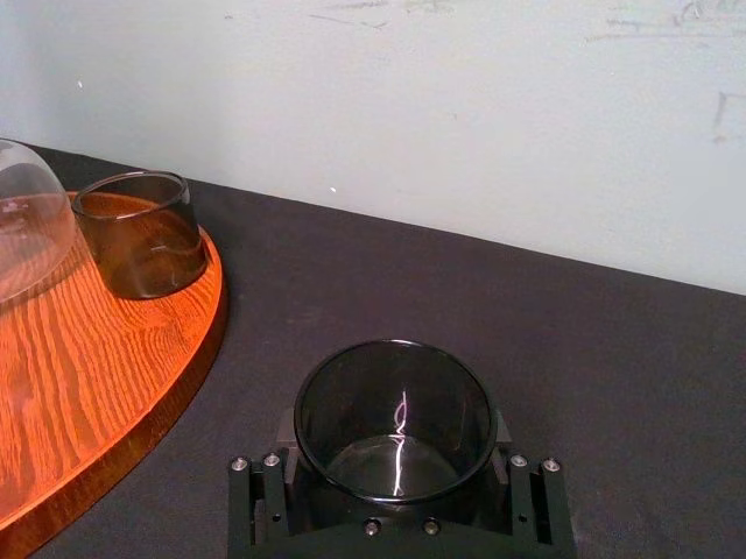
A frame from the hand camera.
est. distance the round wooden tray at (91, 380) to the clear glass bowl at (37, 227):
12 cm
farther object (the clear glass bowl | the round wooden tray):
The clear glass bowl
